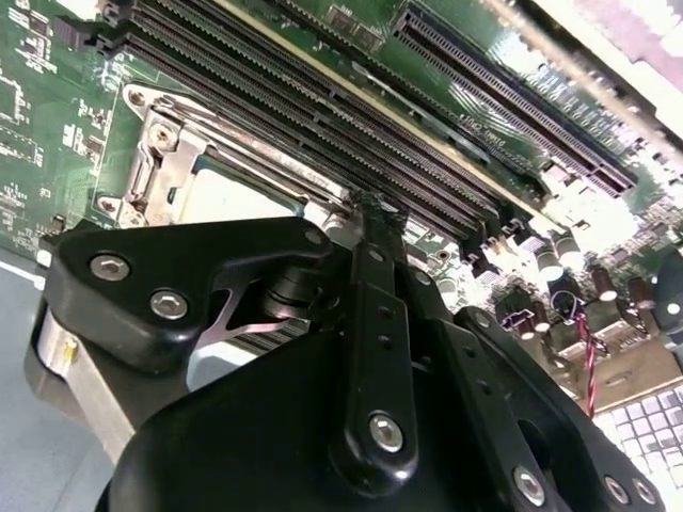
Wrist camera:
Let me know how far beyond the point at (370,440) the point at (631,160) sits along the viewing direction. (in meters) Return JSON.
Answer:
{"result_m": 0.074}
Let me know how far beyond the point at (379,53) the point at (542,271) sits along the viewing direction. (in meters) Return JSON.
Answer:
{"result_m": 0.040}
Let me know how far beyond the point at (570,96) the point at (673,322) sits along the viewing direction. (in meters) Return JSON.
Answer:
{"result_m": 0.034}
